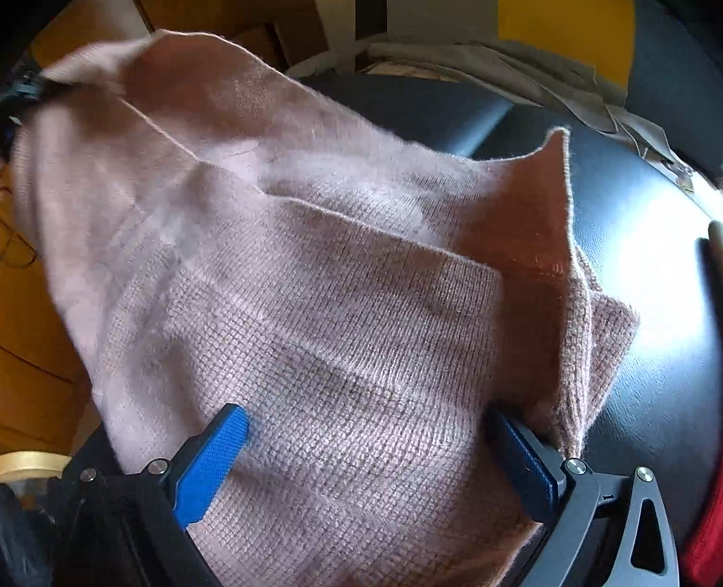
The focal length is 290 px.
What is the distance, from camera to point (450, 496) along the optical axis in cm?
9.2

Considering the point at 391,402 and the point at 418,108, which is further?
the point at 418,108

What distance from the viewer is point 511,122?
9.74 inches

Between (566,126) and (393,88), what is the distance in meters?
0.235

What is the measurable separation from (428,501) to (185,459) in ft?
0.309

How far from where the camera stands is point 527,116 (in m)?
0.254

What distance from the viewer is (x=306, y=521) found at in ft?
0.296

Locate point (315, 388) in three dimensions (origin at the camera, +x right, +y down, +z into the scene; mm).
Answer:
(-20, 41, 120)

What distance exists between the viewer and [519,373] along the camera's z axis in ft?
0.368

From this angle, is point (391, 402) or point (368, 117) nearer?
point (391, 402)

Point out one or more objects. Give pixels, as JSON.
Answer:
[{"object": "dusty pink knit sweater", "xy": [317, 273]}, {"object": "red garment", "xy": [710, 530]}, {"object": "black table", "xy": [644, 283]}]

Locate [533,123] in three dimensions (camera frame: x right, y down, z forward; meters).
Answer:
(0.195, -0.199, 0.244)

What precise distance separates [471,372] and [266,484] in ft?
0.344

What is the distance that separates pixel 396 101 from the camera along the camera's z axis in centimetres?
30.2

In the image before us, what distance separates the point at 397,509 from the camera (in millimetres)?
91

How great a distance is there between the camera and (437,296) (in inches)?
5.53

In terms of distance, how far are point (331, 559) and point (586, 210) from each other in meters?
0.288

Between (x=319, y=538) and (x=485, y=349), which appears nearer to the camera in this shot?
(x=319, y=538)
